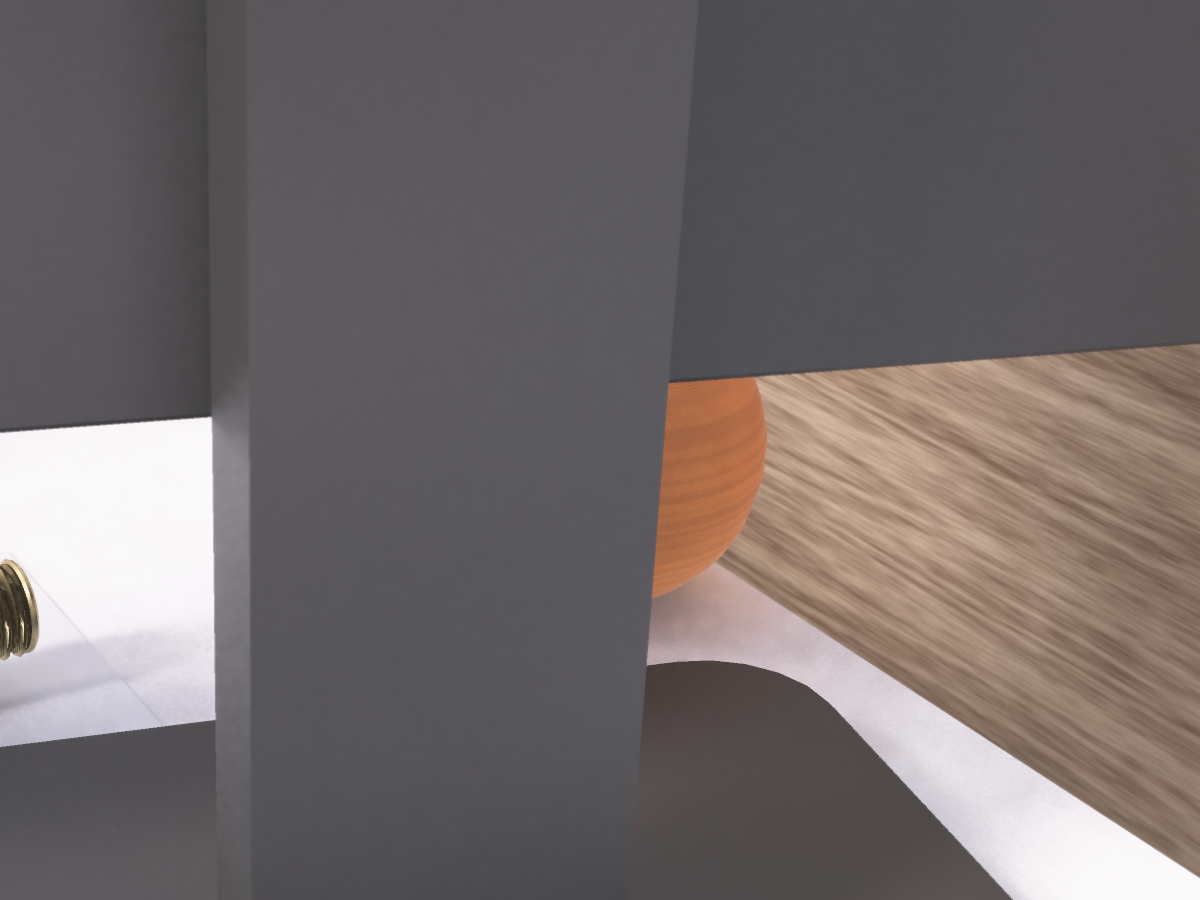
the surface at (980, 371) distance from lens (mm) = 755
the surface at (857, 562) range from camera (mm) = 834
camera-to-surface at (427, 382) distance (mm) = 252
